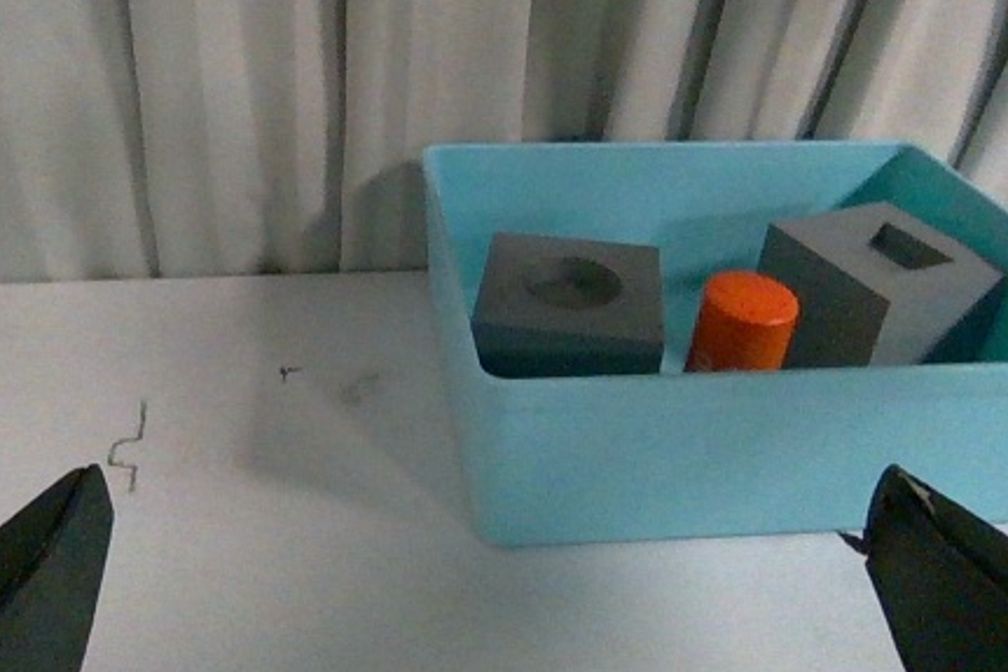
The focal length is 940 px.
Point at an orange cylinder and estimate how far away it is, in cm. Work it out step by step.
Location: (747, 314)
Edges: (700, 316), (788, 338)
Apparent span = √((788 − 700)² + (338 − 316)²) = 91 px
Actual span ≈ 4.2 cm
Depth = focal length × actual span ÷ apparent span = 940 × 4.2 ÷ 91 = 43.4 cm
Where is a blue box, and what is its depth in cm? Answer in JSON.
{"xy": [576, 460], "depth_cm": 40.0}
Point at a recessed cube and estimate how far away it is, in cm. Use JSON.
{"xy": [569, 307], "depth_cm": 46.8}
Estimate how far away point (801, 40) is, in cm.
57.1
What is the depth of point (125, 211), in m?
0.610
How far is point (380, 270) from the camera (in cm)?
64.7
